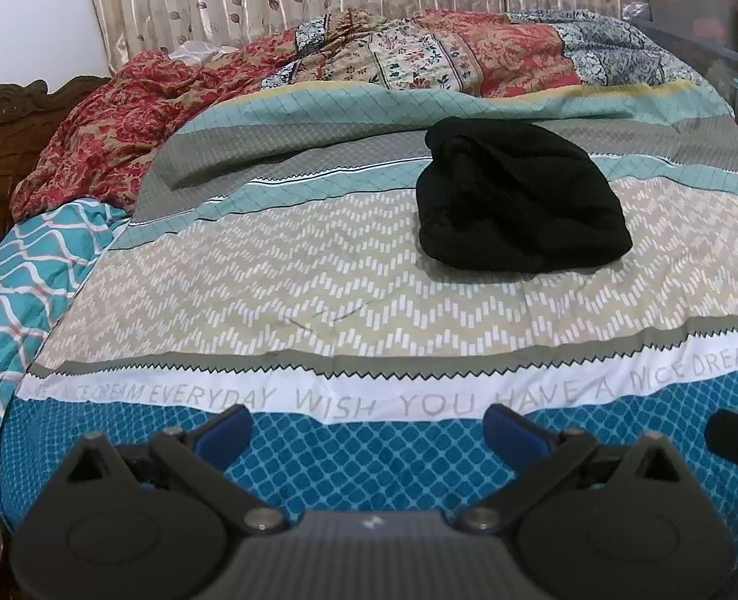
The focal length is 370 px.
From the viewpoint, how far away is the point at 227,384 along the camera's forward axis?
0.977ft

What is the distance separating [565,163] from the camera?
332 millimetres

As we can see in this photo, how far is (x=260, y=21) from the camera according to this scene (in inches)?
37.67

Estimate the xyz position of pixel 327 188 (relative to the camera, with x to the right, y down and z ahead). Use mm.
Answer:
(-62, -166, 528)

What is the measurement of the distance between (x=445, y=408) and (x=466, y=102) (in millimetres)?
534

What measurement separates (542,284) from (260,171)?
0.516 m

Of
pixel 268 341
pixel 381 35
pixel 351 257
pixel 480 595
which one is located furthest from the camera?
pixel 381 35

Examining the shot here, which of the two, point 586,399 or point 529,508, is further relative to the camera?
point 586,399

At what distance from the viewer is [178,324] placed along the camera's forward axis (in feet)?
1.205

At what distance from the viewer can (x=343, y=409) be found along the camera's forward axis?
0.881 ft

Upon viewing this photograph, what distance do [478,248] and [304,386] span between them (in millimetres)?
196

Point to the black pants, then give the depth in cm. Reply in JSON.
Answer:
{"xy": [519, 197], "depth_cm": 32.6}

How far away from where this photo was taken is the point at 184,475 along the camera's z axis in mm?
66

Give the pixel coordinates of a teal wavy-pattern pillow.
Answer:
(22, 274)

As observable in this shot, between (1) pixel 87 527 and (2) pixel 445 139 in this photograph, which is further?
(2) pixel 445 139

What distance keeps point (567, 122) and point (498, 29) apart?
244 millimetres

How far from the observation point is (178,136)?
678mm

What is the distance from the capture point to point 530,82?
22.70 inches

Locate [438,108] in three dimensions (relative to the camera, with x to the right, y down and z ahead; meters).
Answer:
(0.117, -0.330, 0.565)
